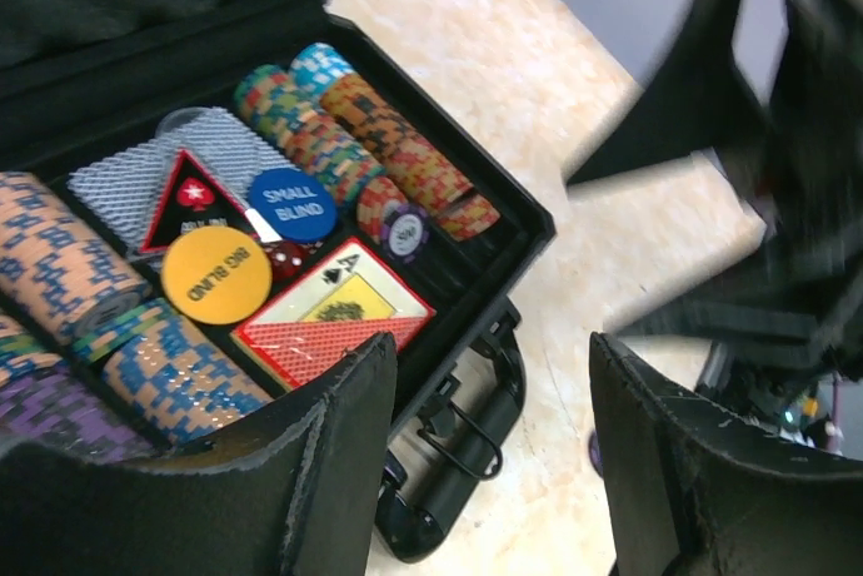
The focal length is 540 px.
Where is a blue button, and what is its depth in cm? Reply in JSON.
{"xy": [289, 197], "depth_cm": 30.1}
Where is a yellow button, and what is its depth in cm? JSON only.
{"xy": [215, 263], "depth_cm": 25.7}
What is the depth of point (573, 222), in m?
0.48
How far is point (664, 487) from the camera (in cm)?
8.4
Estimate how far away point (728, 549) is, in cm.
6.3
